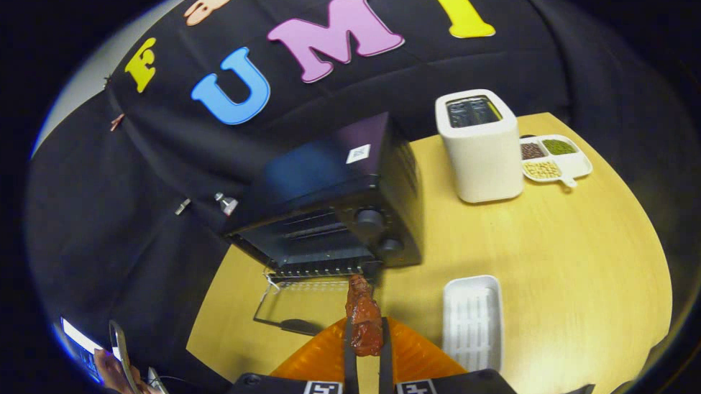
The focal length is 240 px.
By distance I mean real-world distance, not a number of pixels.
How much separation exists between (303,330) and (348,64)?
0.778m

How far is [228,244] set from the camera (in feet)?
3.767

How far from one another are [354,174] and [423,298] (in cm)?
22.5

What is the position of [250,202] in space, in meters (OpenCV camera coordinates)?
(-0.184, 0.007, 0.408)

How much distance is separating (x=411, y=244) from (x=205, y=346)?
0.675 meters

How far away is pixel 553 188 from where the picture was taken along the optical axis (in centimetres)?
30.8

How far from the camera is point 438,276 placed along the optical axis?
0.318 m

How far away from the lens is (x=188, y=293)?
34.37 inches

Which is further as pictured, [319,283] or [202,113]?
[202,113]

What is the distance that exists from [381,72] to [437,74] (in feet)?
0.548

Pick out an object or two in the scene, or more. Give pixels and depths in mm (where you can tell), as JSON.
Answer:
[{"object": "white divided dish", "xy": [559, 159], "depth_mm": 323}, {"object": "wire rack", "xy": [318, 267]}, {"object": "orange ribbed plate", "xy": [322, 359], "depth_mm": 78}, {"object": "white toaster", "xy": [479, 150], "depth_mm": 292}, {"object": "yellow wooden table", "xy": [566, 272]}, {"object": "black toaster oven", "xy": [336, 197], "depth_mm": 272}]

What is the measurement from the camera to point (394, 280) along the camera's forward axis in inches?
13.86

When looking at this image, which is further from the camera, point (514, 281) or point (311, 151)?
point (311, 151)

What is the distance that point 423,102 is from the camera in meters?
0.660

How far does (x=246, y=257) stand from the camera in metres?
0.654

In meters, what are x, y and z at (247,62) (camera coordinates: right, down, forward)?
(-0.356, -0.541, 0.624)

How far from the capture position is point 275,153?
0.885 metres

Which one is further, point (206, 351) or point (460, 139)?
point (206, 351)
